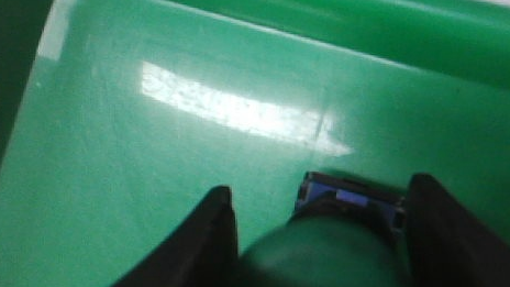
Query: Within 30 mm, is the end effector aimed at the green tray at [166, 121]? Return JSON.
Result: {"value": false}
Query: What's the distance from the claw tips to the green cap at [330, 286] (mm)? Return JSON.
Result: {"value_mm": 26}
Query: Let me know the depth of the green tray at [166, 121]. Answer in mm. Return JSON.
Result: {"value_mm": 187}
